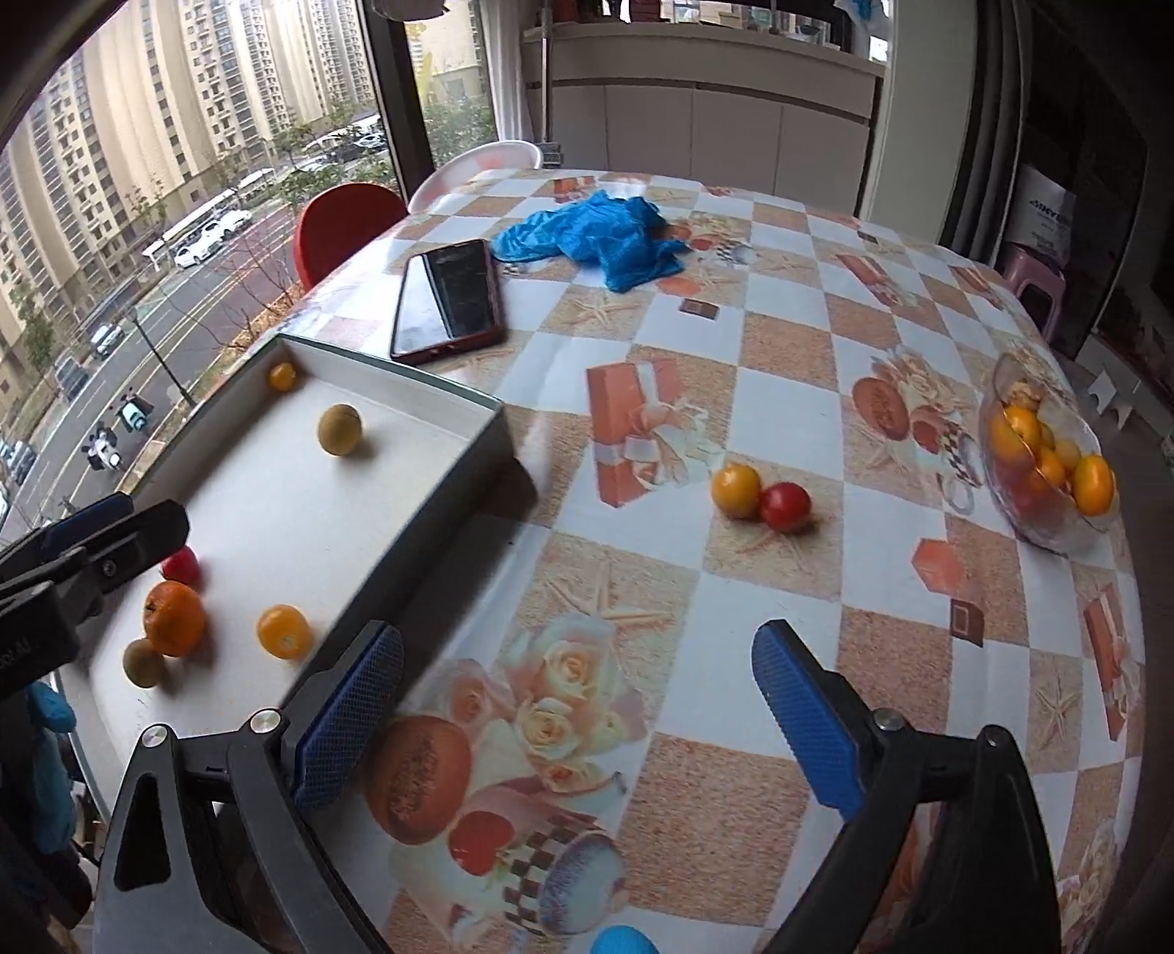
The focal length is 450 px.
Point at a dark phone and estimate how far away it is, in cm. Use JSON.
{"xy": [450, 303], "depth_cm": 28.6}
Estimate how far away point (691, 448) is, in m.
0.209
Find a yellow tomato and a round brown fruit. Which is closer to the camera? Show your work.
Yellow tomato: pixel (735, 488), depth ≈ 17.4 cm
Round brown fruit: pixel (340, 425), depth ≈ 20.7 cm
Comparison: 17.4 < 20.7
Closer: yellow tomato
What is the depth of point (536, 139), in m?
1.178
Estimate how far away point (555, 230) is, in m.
0.321
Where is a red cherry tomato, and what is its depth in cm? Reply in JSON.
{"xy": [784, 505], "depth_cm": 16.9}
